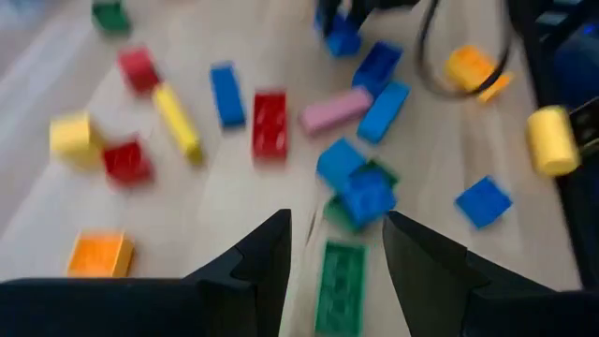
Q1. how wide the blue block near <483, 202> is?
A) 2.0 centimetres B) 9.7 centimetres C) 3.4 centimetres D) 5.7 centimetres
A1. C) 3.4 centimetres

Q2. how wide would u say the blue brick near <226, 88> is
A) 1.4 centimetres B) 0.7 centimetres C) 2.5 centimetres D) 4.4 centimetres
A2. C) 2.5 centimetres

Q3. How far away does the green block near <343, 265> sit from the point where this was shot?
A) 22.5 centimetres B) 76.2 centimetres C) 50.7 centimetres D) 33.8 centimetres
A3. A) 22.5 centimetres

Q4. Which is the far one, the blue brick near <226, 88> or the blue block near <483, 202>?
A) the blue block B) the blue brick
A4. B) the blue brick

